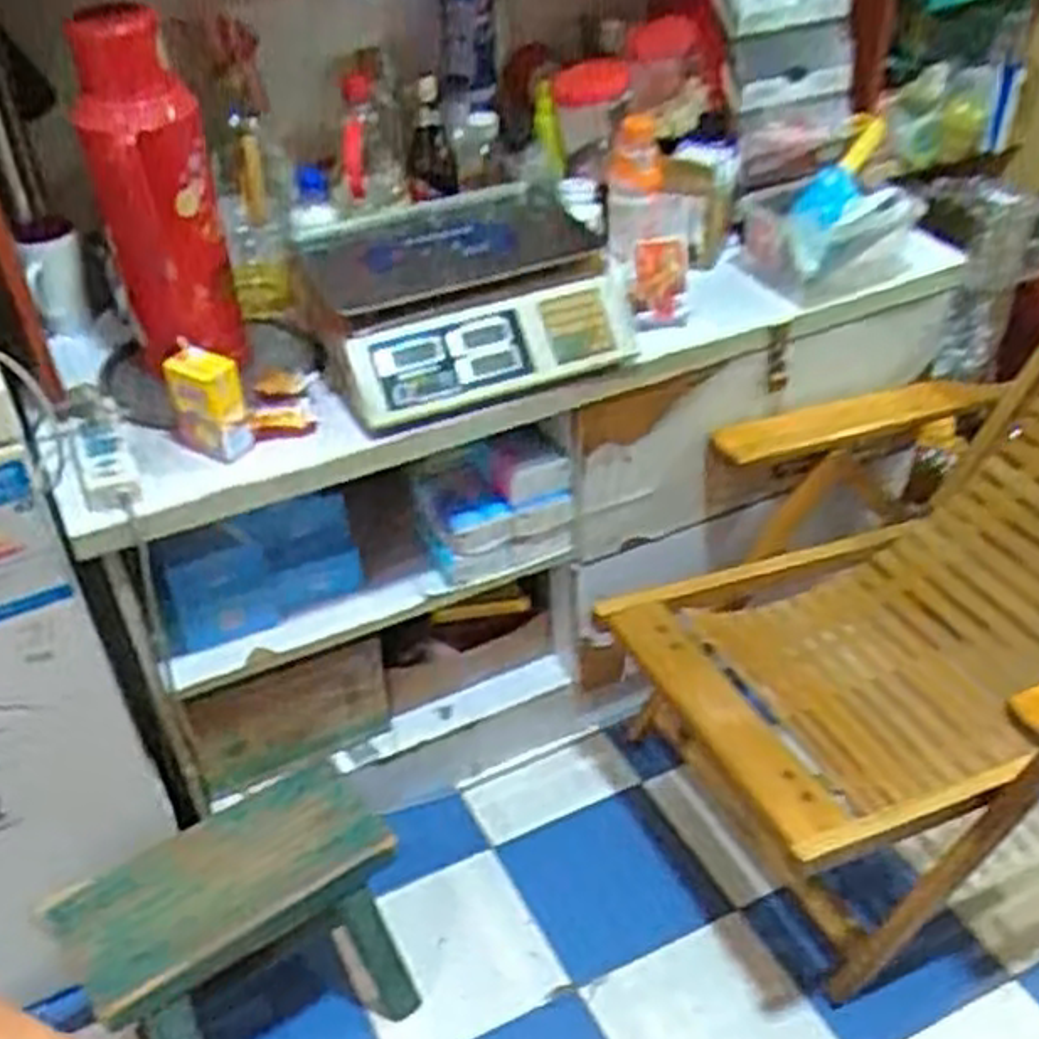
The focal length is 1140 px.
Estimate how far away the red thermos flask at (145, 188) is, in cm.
126.9
